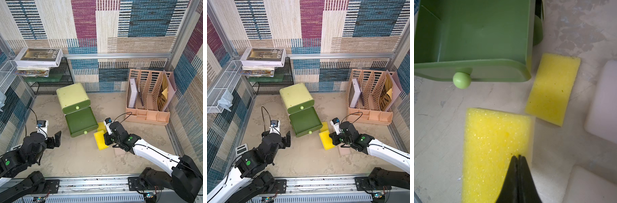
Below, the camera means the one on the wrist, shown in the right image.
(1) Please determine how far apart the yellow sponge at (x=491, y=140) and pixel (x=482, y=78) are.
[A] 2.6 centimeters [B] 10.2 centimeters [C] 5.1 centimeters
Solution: [B]
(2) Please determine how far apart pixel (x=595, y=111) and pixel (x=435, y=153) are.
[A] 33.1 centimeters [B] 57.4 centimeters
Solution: [A]
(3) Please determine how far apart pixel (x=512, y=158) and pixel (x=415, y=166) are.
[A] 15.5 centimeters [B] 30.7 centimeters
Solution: [B]
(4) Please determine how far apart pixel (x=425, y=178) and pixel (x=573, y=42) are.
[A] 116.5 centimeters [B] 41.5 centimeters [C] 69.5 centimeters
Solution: [B]
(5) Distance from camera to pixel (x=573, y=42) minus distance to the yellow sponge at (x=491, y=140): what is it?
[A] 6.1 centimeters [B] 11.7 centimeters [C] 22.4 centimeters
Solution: [B]
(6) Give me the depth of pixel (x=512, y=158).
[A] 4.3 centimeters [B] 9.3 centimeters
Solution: [B]
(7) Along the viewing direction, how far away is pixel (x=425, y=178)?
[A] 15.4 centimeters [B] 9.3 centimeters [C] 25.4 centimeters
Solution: [C]
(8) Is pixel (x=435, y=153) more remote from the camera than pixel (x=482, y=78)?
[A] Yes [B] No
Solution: [A]
